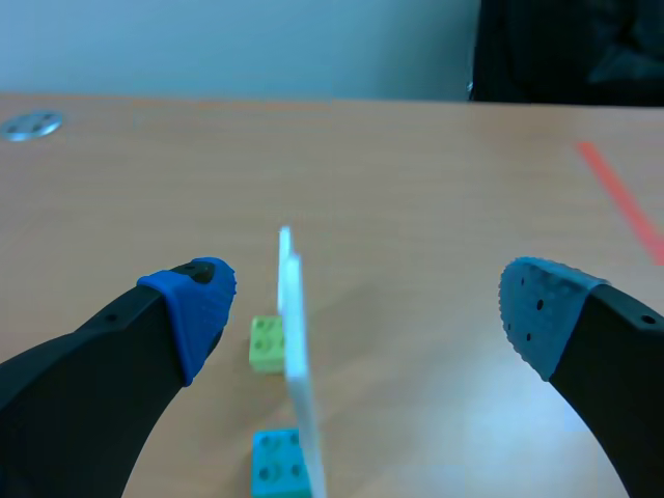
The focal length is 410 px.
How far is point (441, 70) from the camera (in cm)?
84.7
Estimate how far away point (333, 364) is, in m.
0.275
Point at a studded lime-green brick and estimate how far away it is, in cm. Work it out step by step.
Location: (268, 341)
Opposite edges: (266, 315), (266, 372)
Span in the image = 372 - 315 = 57 px
Physical span ≈ 3.9 cm
Distance = focal length × physical span / span in the image = 410 × 3.9 / 57 = 28.1 cm
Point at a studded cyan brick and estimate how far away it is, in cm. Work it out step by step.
Location: (278, 469)
Opposite edges: (252, 463), (304, 463)
Span in the image = 304 - 252 = 52 px
Physical span ≈ 2.8 cm
Distance = focal length × physical span / span in the image = 410 × 2.8 / 52 = 22.1 cm
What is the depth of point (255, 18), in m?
0.705
